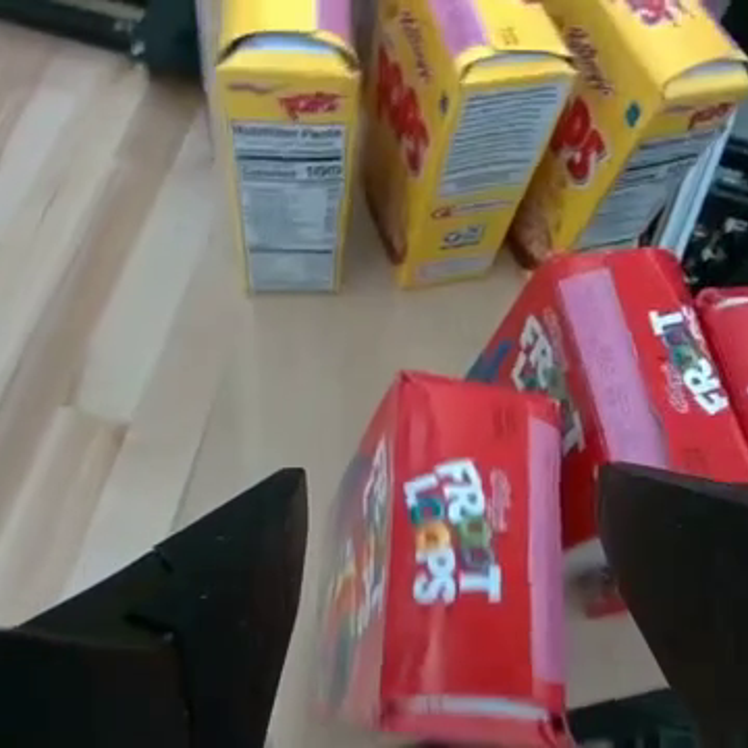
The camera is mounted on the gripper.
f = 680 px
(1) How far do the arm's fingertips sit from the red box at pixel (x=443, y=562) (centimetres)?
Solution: 2.9 cm
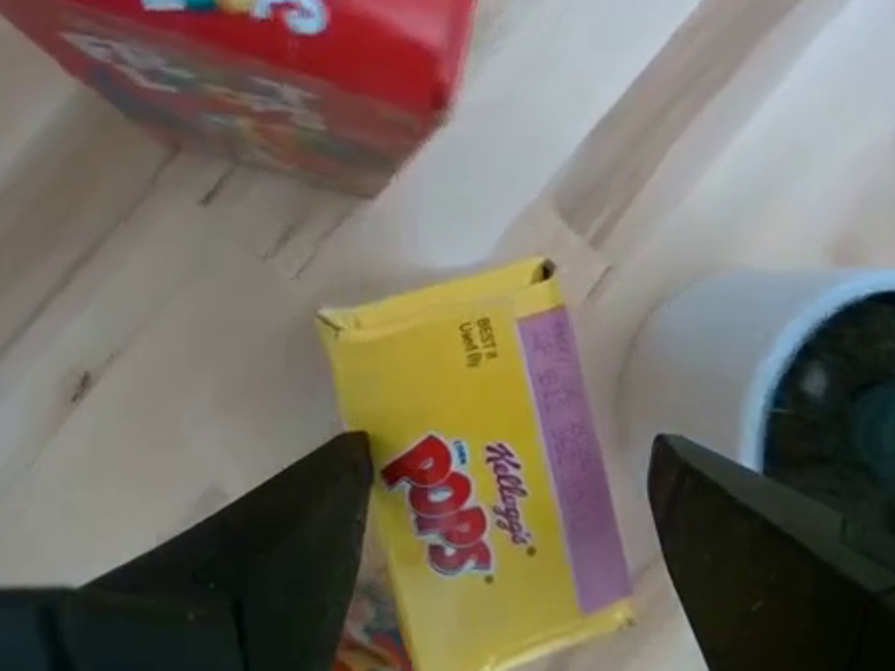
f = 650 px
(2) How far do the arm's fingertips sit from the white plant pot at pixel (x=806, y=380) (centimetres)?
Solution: 11.0 cm
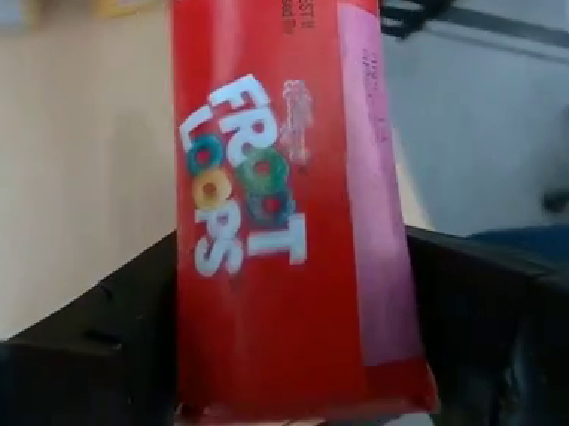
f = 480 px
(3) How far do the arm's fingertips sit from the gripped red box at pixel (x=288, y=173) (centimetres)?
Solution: 3.6 cm
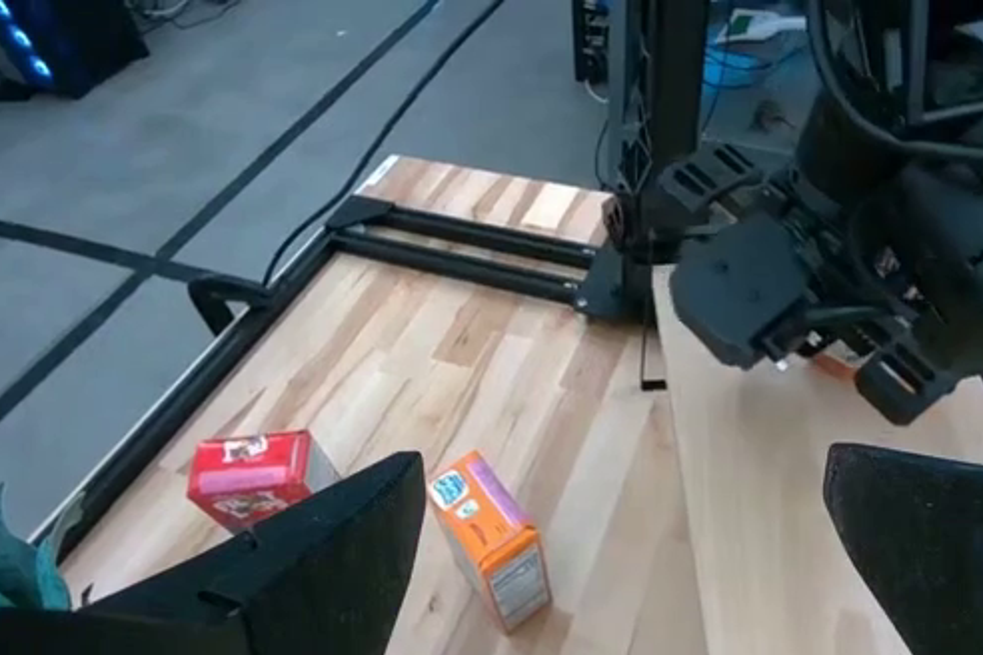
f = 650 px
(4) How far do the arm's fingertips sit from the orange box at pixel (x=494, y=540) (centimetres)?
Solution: 28.4 cm
